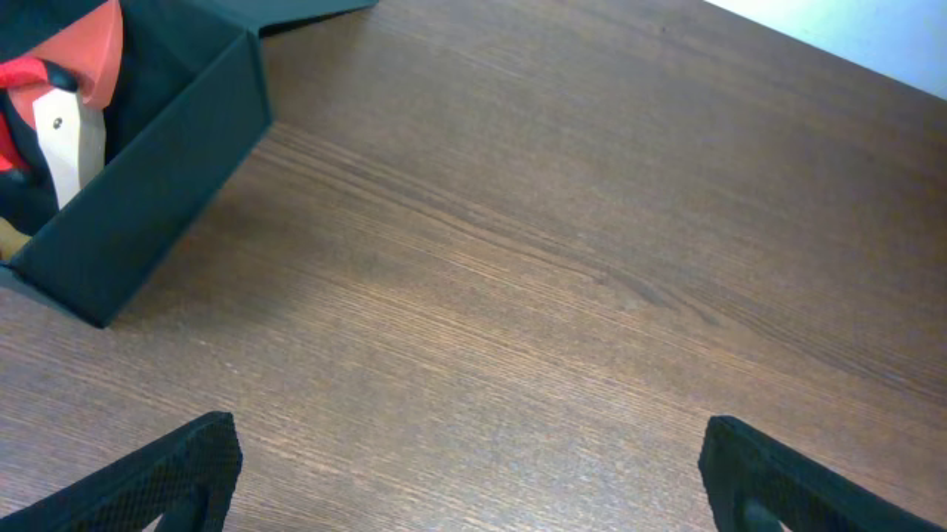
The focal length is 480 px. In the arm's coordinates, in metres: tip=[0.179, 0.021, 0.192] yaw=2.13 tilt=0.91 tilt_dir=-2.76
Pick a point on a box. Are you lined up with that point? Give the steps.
Box: pixel (185, 124)
Spot straight below the gripper: (388, 481)
Gap right in the image ≈ -0.134 m
Gap up in the image ≈ 0.177 m
Image right, in the arm's axes = (cos(yaw), sin(yaw)) = (cos(2.13), sin(2.13)) = (-0.531, 0.848)
Image up, in the arm's axes = (-sin(yaw), cos(yaw)) = (-0.848, -0.531)
Move = gap right · image right + gap up · image up = -0.134 · (-0.531, 0.848) + 0.177 · (-0.848, -0.531) = (-0.079, -0.208) m
Goal = tip + move = (0.179, 0.021) + (-0.079, -0.208) = (0.100, -0.187) m
Length of the move = √((-0.079)² + (-0.208)²) = 0.222 m
Lined up (within 0.02 m)? 0.222 ≥ 0.02, so no
